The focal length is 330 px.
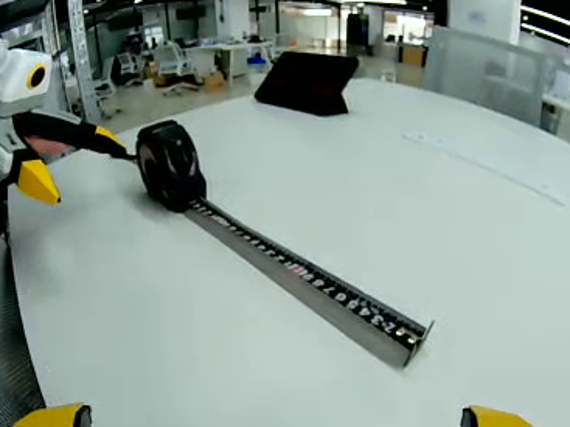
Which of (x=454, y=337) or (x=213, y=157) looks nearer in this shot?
(x=454, y=337)

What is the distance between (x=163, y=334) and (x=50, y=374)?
8.8 centimetres

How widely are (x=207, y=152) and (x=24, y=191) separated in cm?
27.2

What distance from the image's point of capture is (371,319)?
7.53 inches

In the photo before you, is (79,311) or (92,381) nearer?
(92,381)

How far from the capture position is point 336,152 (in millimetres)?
441

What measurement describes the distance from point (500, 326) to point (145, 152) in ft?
1.19

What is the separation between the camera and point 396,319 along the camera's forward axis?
18.7 centimetres

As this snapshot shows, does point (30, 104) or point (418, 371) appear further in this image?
point (30, 104)

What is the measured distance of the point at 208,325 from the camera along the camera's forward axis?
0.20m

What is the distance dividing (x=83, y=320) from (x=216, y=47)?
5109mm

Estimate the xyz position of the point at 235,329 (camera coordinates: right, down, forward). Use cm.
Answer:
(-3.2, 7.4, 19.8)

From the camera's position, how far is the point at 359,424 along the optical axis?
14.2 centimetres

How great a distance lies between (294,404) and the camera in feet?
0.50

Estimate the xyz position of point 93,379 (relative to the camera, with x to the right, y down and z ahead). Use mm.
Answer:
(-119, 100, 159)

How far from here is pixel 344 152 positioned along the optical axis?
17.33 inches

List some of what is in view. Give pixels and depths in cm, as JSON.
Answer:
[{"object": "case", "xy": [170, 165], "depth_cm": 30.4}]

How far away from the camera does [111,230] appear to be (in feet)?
0.98
